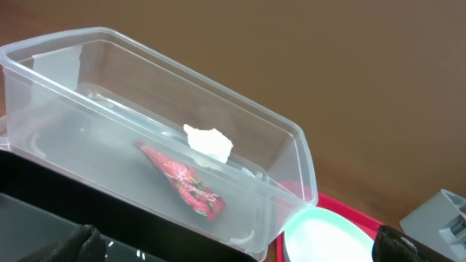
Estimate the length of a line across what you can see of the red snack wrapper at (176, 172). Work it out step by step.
Real span ≈ 9.1 cm
Opposite edges: (153, 149), (218, 214)
Span in the image = √((218 − 153)² + (214 − 149)²) = 92 px
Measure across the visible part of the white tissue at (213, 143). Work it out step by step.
Real span ≈ 6.9 cm
Opposite edges: (184, 129), (230, 151)
Span in the image = √((230 − 184)² + (151 − 129)²) = 51 px
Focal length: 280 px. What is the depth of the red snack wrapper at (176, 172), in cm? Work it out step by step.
Distance = focal length × real span / span in the image = 280 × 9.1 / 92 = 27.7 cm
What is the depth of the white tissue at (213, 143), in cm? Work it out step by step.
Distance = focal length × real span / span in the image = 280 × 6.9 / 51 = 37.9 cm
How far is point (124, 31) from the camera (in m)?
0.564
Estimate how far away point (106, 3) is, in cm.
54.1
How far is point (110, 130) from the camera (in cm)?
25.0
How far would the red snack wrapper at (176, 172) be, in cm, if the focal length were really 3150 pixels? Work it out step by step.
Distance = focal length × real span / span in the image = 3150 × 9.1 / 92 = 311.6 cm
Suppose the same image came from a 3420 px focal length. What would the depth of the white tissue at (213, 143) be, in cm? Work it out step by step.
Distance = focal length × real span / span in the image = 3420 × 6.9 / 51 = 462.7 cm
